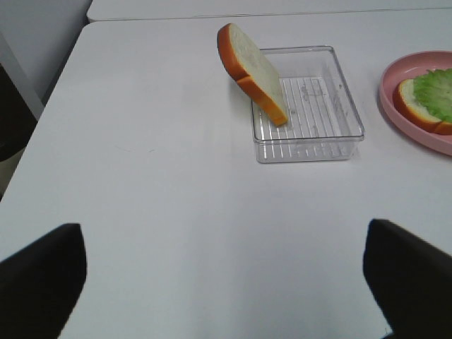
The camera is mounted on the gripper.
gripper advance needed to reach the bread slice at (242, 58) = 35 centimeters
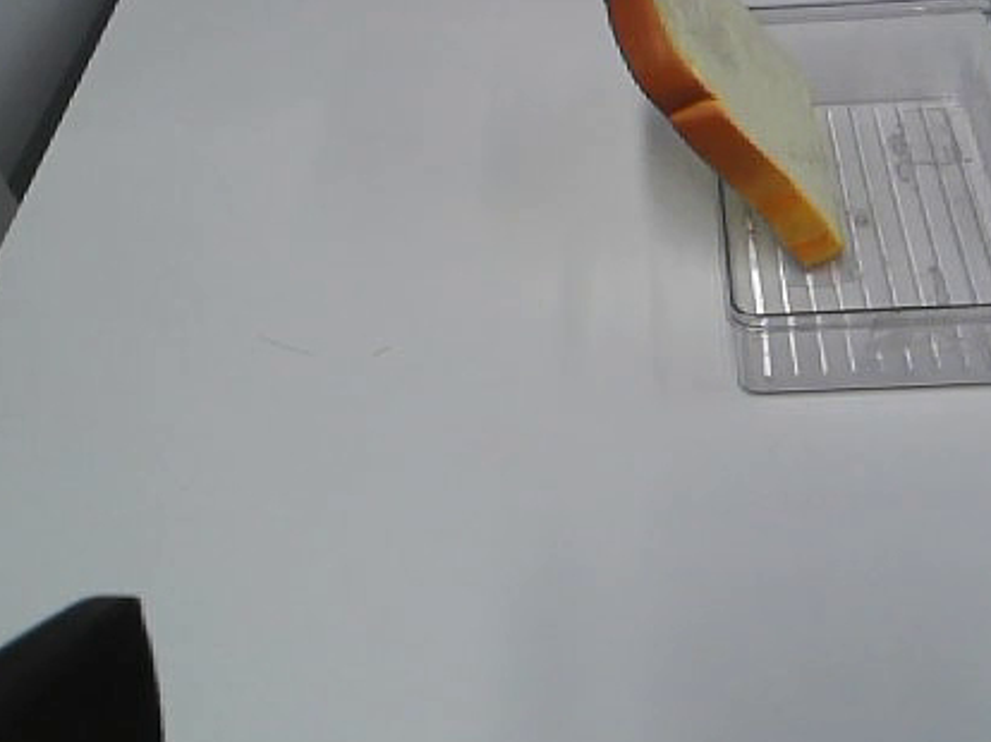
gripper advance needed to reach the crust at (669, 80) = 33 centimeters
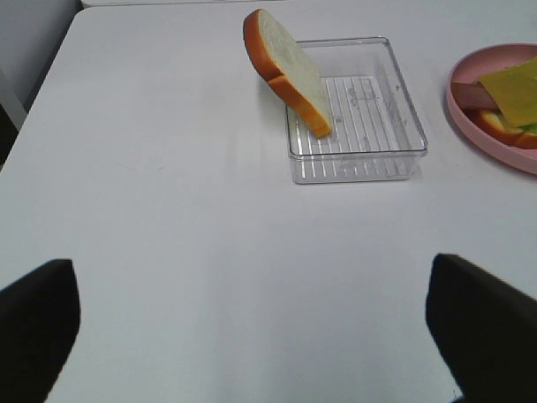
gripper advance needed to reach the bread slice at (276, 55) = 35 centimeters
